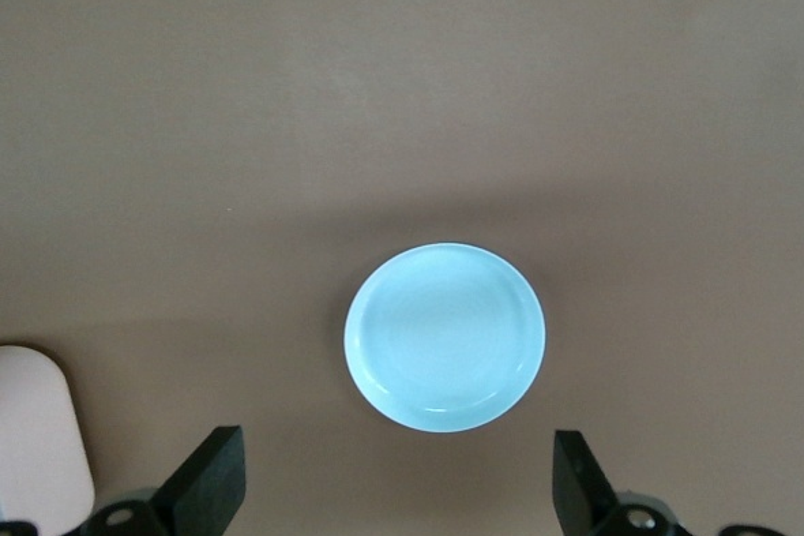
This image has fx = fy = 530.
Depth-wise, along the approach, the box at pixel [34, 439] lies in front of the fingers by 25 cm.
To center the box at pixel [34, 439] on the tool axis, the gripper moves 31 cm to the left and 12 cm down.
